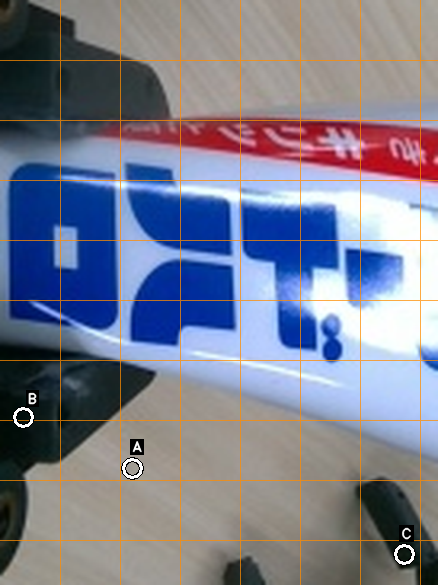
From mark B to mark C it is 0.316 m.
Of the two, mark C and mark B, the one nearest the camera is mark B.
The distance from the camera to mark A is 0.289 m.
